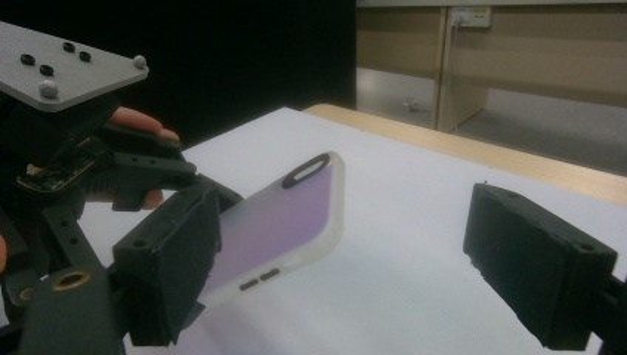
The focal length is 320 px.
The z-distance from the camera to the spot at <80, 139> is 153 millimeters.
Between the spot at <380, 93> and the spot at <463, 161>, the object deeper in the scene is the spot at <380, 93>.
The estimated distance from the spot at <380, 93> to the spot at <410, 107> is 369 millimeters.
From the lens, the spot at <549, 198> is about 330 millimeters away.
